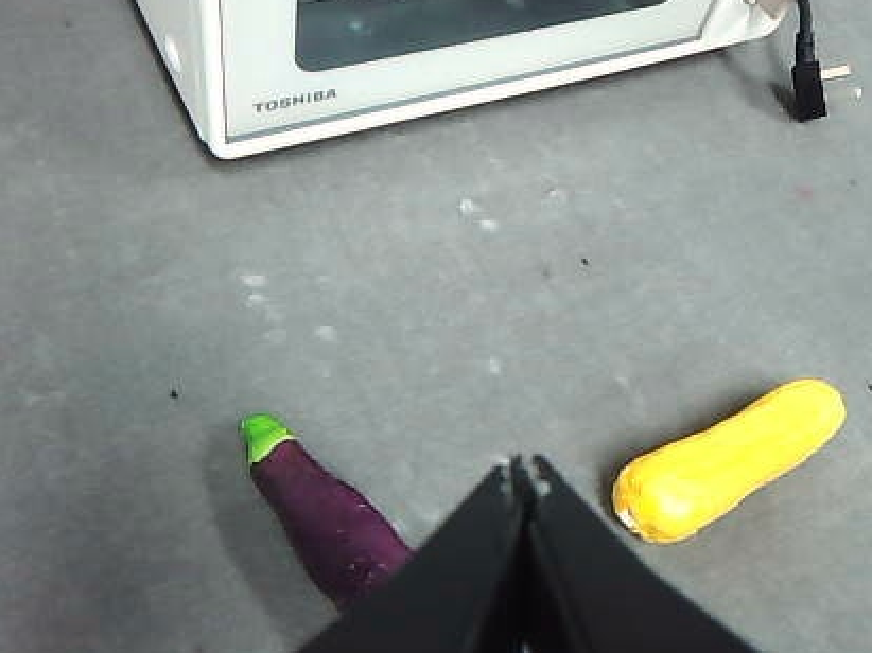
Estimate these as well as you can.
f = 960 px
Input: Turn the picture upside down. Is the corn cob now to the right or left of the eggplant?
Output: left
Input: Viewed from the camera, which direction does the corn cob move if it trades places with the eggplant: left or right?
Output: left
